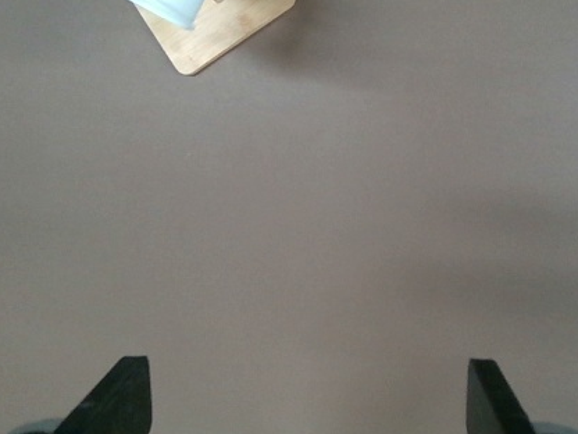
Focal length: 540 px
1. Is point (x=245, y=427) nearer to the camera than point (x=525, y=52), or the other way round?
point (x=525, y=52)
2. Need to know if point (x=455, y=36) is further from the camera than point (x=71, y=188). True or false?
false
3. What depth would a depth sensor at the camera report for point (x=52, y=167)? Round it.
~67 cm
